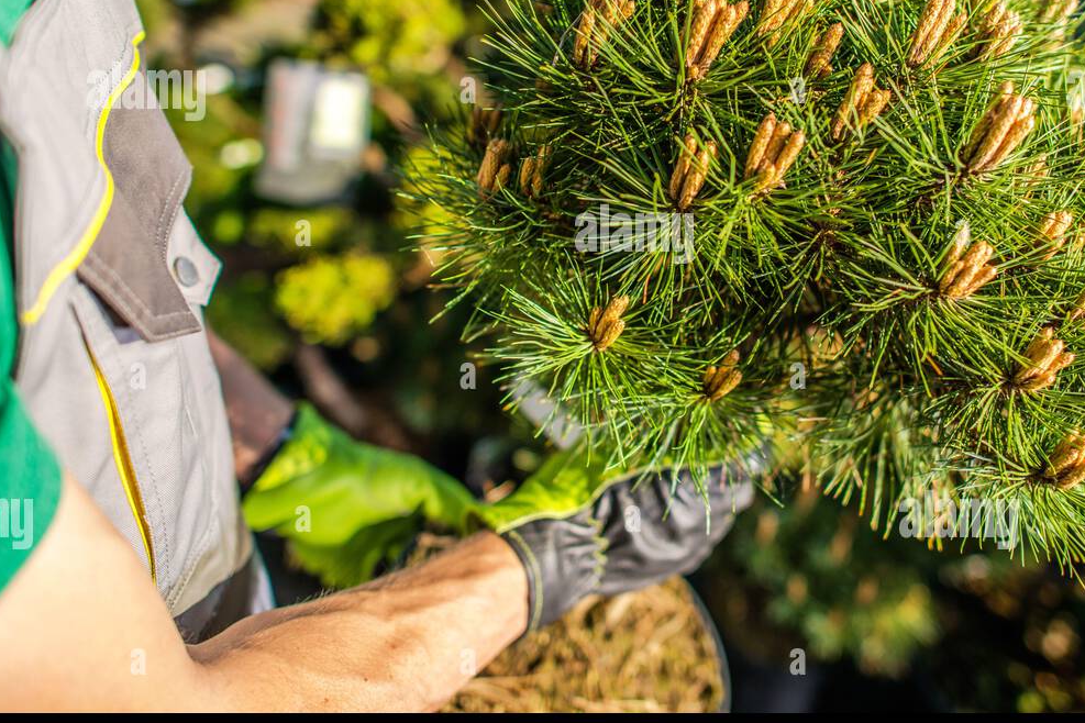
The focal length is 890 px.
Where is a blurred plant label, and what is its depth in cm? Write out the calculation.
Pixel: (311, 131)
Edges: (297, 204), (323, 65)
Apparent size = √((323 - 297)² + (204 - 65)²) = 141 px
Real size ≈ 20.0 cm
Distance = focal length × real size / apparent size = 890 × 20.0 / 141 = 126.2 cm
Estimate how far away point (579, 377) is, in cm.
55.1
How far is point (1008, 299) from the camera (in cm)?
48.5
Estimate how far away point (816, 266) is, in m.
0.523
